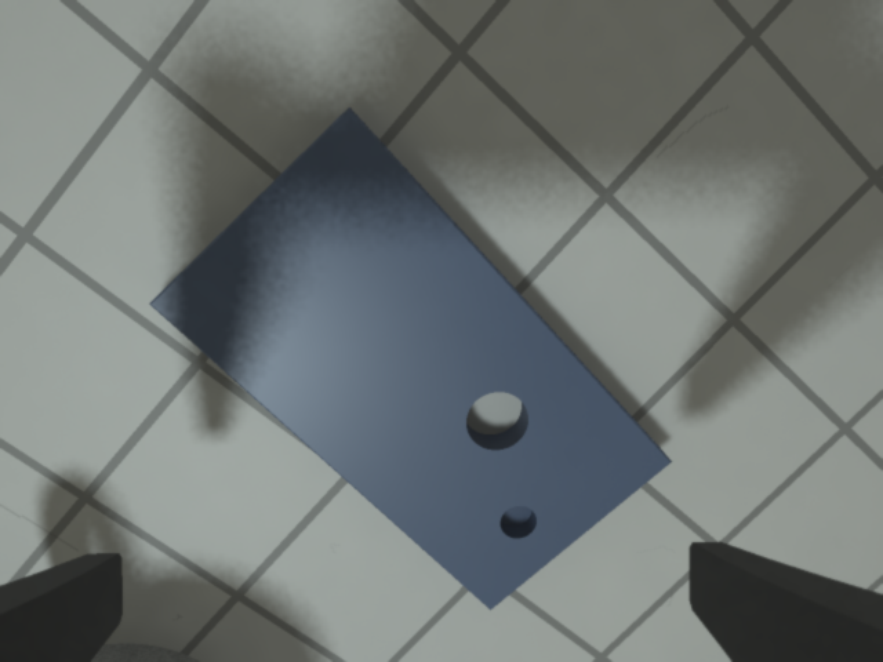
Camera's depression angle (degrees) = 73
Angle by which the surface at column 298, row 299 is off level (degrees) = 0
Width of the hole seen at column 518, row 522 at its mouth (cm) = 1
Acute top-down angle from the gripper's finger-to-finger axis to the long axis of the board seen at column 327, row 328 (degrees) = 47
